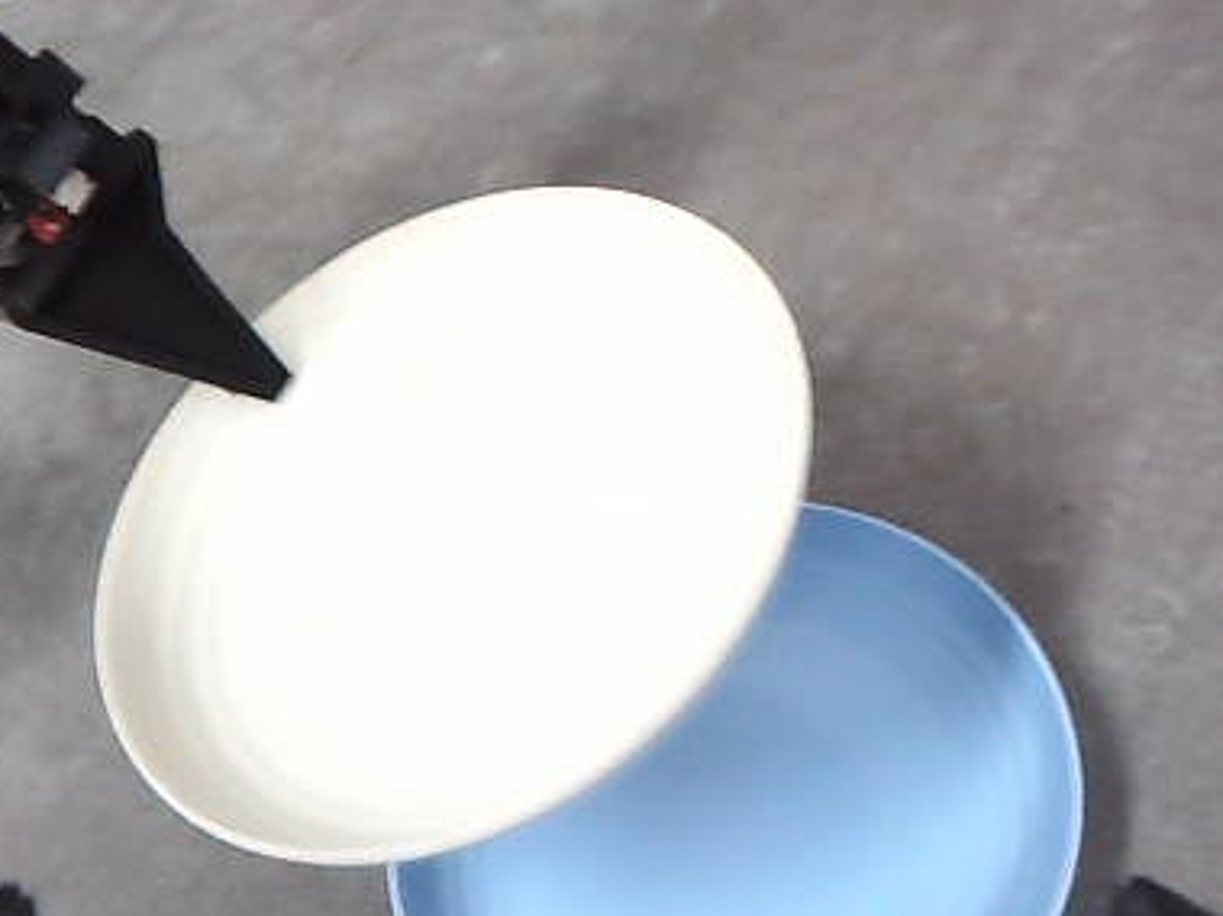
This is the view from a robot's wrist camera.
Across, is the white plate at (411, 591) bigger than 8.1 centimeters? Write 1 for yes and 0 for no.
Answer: 1
